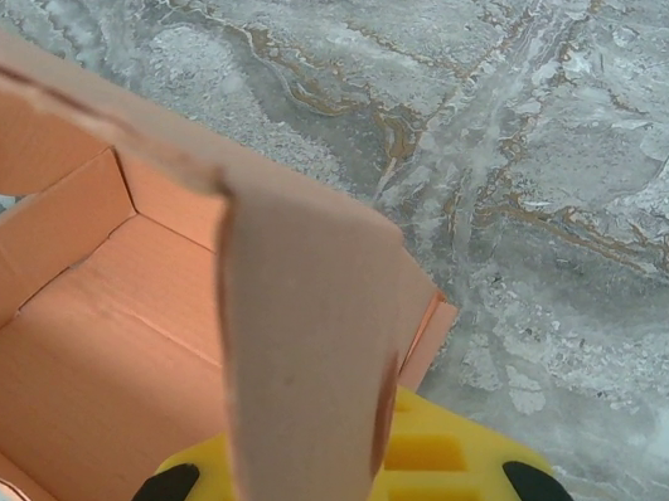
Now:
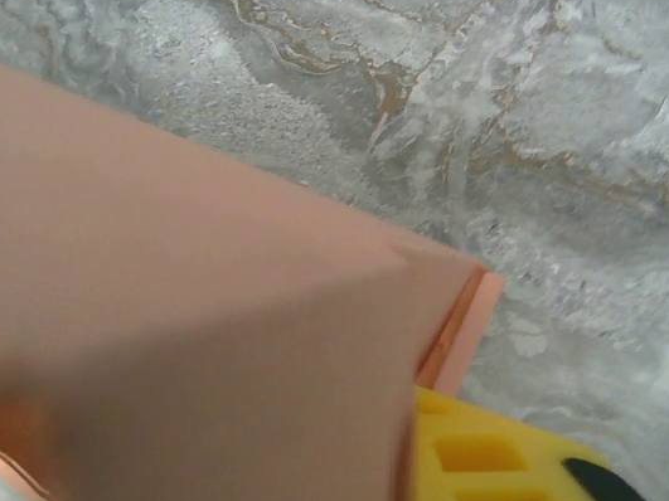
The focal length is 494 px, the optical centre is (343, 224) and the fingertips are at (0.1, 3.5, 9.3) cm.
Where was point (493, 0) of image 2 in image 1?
[503, 47]
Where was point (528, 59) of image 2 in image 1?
[536, 110]
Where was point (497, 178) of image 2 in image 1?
[501, 230]
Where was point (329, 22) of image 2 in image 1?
[341, 61]
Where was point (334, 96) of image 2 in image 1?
[344, 138]
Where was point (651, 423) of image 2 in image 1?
[645, 487]
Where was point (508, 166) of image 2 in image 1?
[513, 219]
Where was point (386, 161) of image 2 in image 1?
[393, 208]
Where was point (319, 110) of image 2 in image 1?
[329, 152]
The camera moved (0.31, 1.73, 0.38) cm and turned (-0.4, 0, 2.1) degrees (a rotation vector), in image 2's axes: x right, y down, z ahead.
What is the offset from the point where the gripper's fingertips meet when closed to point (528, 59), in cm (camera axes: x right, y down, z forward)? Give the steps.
Match in image 1: (536, 110)
Lens distortion: small
Without the rotation = (536, 110) rotated by (0.4, 0, -2.1) degrees = (532, 99)
Shift in y = 99 − 59 = 40 px
Pixels from centre = 99 − 224 = -125 px
Depth = (focal length × move down − pixels from centre × move ahead) / shift = (494 × 1.73 − (-125) × 0.38) / 40 = (854.62 − (-47.5)) / 40 = 902.12 / 40 = 22.6 cm
Right of the camera = (x − centre x) × depth / focal length = (528 − 343) × 22.6 / 494 = 8.5 cm
Down from the camera = (y − centre y) × depth / focal length = (59 − 224) × 22.6 / 494 = -7.5 cm
Offset = (right, down, depth) − fingertips = (8.5, -7.5, 22.6) − (0.1, 3.5, 9.3) = (8.4, -11.0, 13.3) cm
Would closing now pinch that exact spot? no
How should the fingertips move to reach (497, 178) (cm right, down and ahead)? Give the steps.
Match in image 1: (501, 230)
Lens distortion: small
Without the rotation = (501, 230) rotated by (0.4, 0, -2.1) degrees = (501, 221)
Shift in y = 221 − 178 = 43 px
Pixels from centre = 221 − 224 = -3 px
Depth = (focal length × move down − pixels from centre × move ahead) / shift = (494 × 1.73 − (-3) × 0.38) / 43 = (854.62 − (-1.14)) / 43 = 855.76 / 43 = 19.9 cm
Right of the camera = (x − centre x) × depth / focal length = (497 − 343) × 19.9 / 494 = 6.2 cm
Down from the camera = (y − centre y) × depth / focal length = (178 − 224) × 19.9 / 494 = -1.9 cm
Offset = (right, down, depth) − fingertips = (6.2, -1.9, 19.9) − (0.1, 3.5, 9.3) = (6.1, -5.4, 10.6) cm
Would closing now pinch that exact spot? no
